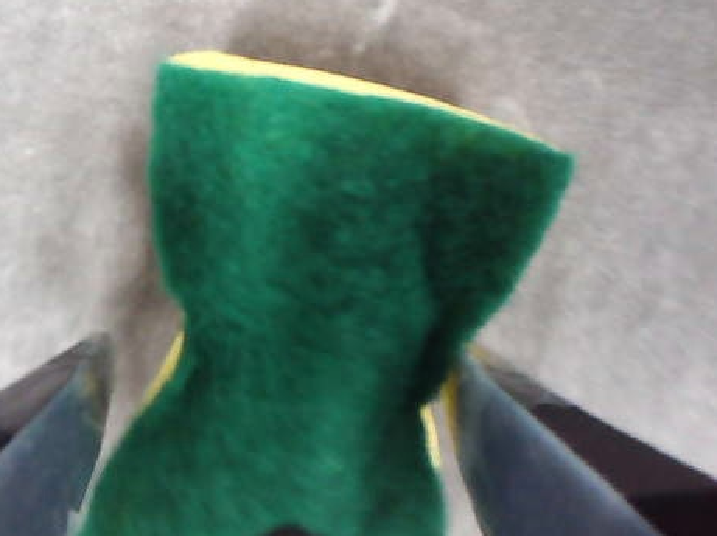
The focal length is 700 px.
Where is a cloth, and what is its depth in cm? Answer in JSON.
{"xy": [313, 358], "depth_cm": 11.3}
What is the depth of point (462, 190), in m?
0.110
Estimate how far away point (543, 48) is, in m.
0.143
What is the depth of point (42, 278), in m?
0.149
